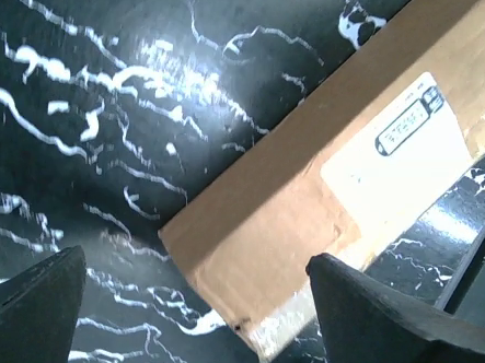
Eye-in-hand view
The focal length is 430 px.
> Does the white label sit on the left-hand side of the gripper in this picture? True or false?
False.
